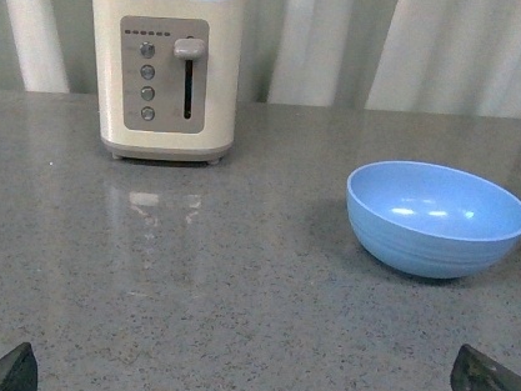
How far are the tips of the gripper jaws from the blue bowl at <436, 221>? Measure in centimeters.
39.2 centimeters
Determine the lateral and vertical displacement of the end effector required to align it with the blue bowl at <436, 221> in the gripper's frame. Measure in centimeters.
right: 20.4 centimeters; down: 12.0 centimeters
